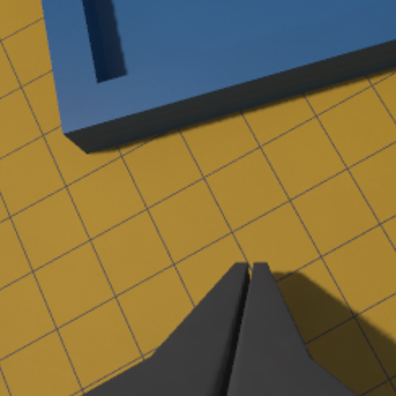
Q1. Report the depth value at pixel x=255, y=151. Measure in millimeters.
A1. In this image, the depth of pixel x=255, y=151 is roughly 151 mm.

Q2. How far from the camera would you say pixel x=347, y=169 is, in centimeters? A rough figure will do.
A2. Seen from the camera, pixel x=347, y=169 lies at a depth of 15 cm.

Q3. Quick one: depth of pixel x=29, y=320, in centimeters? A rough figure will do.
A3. From the lens, pixel x=29, y=320 is about 15 cm away.

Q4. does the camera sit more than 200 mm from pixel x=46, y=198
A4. no

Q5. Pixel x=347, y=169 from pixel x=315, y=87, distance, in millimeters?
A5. The segment joining pixel x=347, y=169 and pixel x=315, y=87 has a length of 18 mm.

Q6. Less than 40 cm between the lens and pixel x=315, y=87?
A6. yes

